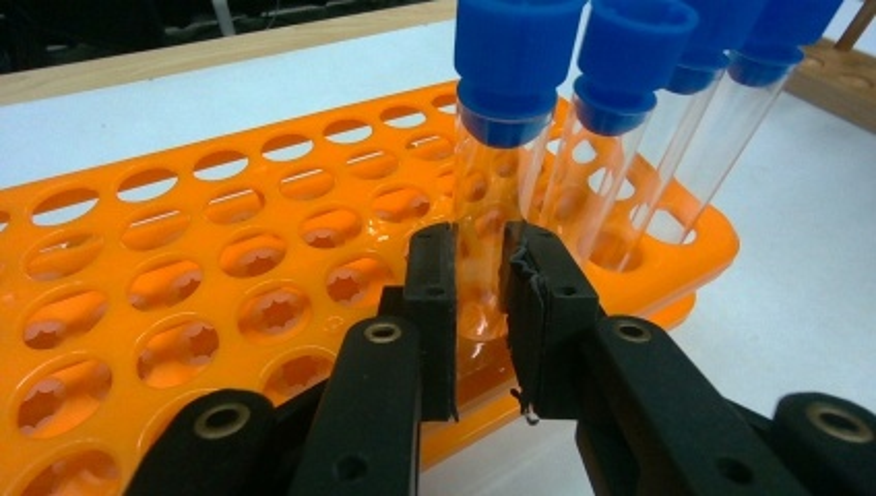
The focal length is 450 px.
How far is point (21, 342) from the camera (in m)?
0.10
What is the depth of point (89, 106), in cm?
26.1
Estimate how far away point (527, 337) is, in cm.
8.0
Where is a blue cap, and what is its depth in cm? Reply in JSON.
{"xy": [515, 36], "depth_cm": 4.7}
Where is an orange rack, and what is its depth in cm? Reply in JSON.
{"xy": [199, 257], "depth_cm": 12.2}
